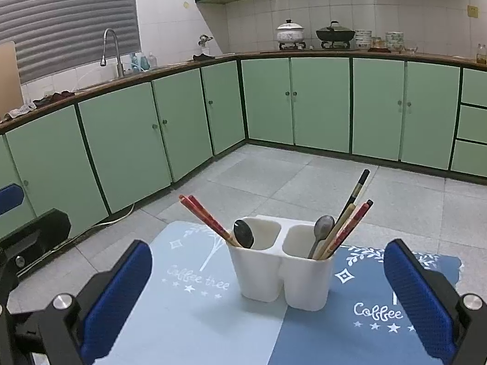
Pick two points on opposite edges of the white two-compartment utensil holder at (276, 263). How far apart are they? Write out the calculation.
Physical size ≈ 14.3 cm
Edge pixels: (229, 250), (332, 271)
Size in pixels = sqrt((332 - 229)^2 + (271 - 250)^2) = 105 px
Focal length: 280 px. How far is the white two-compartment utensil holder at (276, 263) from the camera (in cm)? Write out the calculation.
Depth = focal length * physical size / size in pixels = 280 * 14.3 / 105 = 38.1 cm
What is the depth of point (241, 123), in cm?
238.9
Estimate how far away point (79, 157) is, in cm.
126.4
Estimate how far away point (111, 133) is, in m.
1.400
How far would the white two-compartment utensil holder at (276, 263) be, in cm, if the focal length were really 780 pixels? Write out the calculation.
Depth = focal length * physical size / size in pixels = 780 * 14.3 / 105 = 106.2 cm
